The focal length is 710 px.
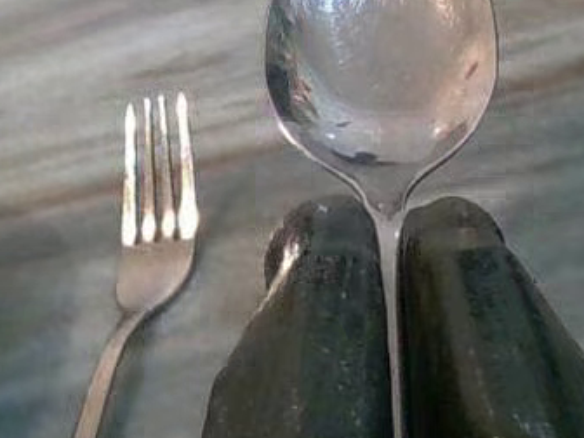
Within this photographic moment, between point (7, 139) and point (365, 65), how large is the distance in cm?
20.2

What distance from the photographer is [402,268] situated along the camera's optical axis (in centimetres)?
9.0

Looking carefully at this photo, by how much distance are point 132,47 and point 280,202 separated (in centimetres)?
15.1

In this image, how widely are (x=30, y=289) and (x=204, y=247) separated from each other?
2.02 inches

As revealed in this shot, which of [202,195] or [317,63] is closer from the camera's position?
[317,63]

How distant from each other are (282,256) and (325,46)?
0.050 meters

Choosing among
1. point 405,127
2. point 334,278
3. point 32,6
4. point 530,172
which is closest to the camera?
point 334,278

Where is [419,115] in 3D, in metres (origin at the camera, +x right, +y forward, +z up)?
(0.022, 0.119, 0.018)

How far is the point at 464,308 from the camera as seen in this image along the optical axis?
0.232 feet

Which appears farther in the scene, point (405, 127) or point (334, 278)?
point (405, 127)

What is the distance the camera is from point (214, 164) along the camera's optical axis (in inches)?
8.83

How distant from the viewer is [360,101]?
0.120 metres

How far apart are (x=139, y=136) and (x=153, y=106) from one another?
1.9 centimetres

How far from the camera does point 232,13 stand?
1.026 ft

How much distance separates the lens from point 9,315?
19.6cm

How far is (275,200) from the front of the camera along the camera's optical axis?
202 mm

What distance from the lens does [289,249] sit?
8.6cm

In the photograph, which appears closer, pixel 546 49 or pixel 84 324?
pixel 84 324

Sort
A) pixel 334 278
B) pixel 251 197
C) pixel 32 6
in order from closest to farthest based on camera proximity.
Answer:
1. pixel 334 278
2. pixel 251 197
3. pixel 32 6

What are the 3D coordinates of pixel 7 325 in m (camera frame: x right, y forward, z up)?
(-0.076, 0.193, -0.028)

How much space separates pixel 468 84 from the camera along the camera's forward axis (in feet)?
0.387

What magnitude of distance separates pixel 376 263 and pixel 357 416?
25mm

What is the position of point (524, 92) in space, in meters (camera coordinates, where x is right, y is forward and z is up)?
(0.069, 0.208, 0.038)
